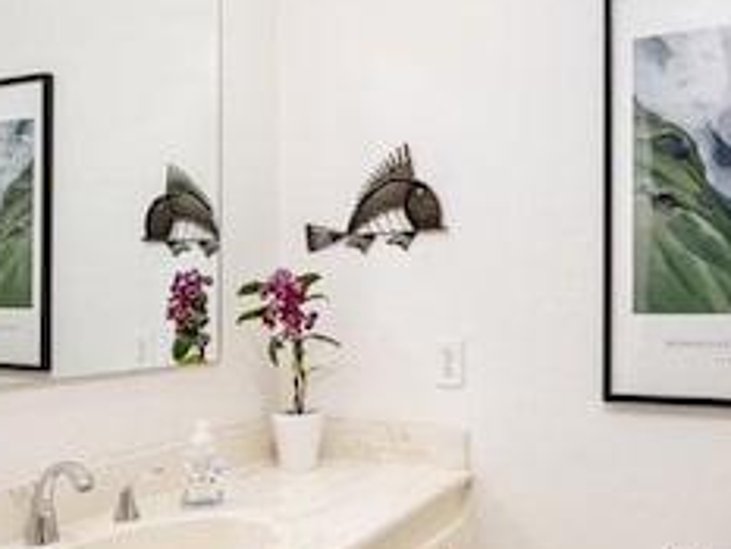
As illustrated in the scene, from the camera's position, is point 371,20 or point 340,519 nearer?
point 340,519

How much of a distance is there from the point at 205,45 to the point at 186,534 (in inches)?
43.1

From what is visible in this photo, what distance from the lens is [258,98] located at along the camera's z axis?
1846 mm

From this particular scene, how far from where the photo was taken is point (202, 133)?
167cm

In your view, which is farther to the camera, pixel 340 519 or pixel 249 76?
pixel 249 76

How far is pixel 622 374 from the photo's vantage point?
1.40 meters

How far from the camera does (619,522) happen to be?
4.63 feet

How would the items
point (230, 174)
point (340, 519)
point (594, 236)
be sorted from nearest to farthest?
point (340, 519), point (594, 236), point (230, 174)

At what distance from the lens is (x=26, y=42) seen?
1349 millimetres

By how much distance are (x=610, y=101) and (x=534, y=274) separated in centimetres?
42

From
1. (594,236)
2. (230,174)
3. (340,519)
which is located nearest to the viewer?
(340,519)

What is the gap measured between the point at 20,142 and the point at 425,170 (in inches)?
33.1

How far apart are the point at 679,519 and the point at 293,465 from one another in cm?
89

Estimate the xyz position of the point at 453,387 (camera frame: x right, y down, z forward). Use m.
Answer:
(0.24, 0.29, 1.62)

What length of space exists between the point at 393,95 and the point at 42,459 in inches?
43.8

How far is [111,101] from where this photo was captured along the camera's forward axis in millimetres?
1493

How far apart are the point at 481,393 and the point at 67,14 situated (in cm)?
116

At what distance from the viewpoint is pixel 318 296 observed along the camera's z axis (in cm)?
178

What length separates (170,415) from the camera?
1546mm

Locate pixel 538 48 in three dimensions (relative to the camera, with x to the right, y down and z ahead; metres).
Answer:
(0.42, -0.52, 1.55)

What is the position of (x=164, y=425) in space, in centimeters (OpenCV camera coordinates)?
(-41, 34, 153)

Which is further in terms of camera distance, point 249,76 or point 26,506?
point 249,76

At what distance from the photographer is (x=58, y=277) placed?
1.37 meters
